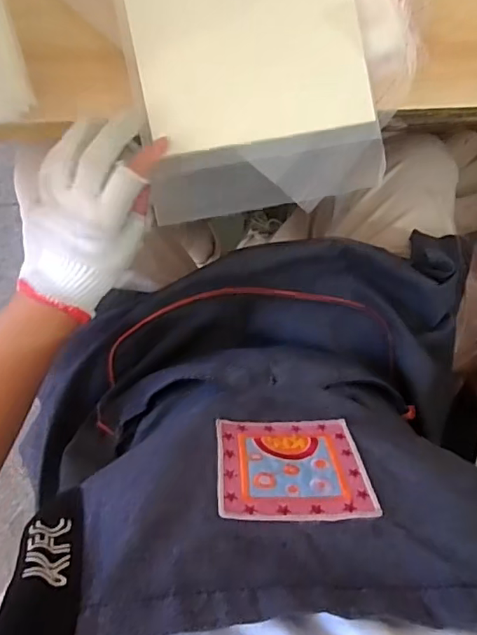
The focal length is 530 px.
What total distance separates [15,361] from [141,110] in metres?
0.22

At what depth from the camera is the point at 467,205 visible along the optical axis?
1.14 meters

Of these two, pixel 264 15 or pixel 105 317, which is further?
pixel 105 317

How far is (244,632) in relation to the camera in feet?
0.70

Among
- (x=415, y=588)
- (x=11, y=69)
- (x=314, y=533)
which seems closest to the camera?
(x=415, y=588)

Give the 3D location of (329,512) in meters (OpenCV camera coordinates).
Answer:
(0.046, 0.096, 0.267)

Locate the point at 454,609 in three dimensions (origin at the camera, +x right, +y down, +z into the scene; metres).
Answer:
(0.090, 0.120, 0.221)

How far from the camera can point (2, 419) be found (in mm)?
405

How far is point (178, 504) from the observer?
0.27 meters

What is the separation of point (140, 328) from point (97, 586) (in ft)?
1.00

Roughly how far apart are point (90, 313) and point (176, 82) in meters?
0.20

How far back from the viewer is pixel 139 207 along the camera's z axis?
450mm

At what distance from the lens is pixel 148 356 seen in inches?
20.22

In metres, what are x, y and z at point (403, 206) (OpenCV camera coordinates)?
(0.180, -0.121, 0.560)

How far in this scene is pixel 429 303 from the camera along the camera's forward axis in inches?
20.13

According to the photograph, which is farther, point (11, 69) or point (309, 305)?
point (309, 305)

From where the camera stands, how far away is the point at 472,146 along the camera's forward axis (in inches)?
43.70

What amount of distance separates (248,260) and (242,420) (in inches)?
8.91

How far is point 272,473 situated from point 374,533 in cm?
6.0

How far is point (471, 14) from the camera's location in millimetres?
434

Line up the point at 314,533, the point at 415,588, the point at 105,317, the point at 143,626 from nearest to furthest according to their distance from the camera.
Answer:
the point at 143,626 → the point at 415,588 → the point at 314,533 → the point at 105,317

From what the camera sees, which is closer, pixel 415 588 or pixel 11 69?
pixel 415 588

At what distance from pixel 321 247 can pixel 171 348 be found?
18.0cm
